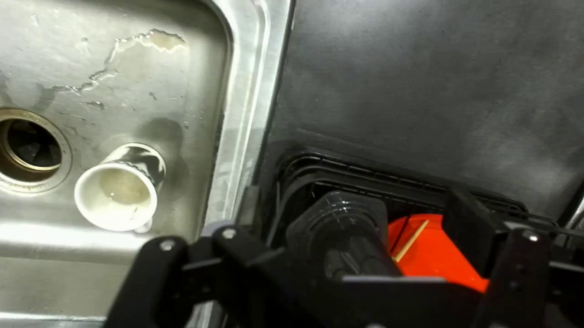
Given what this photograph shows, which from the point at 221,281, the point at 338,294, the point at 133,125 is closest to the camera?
the point at 338,294

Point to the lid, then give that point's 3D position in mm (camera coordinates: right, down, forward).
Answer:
[433, 248], at (143, 86, 340)

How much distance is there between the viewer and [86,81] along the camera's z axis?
402 mm

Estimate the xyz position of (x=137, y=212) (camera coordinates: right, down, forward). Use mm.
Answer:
(-188, 59, 407)

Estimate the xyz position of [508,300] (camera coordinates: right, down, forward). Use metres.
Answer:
(0.050, 0.031, 0.077)

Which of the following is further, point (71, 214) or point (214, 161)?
point (71, 214)

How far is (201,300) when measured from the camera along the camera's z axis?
113 mm

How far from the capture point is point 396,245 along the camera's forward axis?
345mm

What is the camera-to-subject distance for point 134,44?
393 millimetres

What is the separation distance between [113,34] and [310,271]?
0.405 metres

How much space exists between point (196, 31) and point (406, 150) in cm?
27.6

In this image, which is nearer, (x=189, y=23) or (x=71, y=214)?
(x=189, y=23)

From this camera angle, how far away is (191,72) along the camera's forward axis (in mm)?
413

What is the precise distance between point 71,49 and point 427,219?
1.424 ft

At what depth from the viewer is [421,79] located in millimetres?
330

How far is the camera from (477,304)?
3.10 inches

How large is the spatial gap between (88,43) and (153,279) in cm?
39.4

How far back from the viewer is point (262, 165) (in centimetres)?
33.8
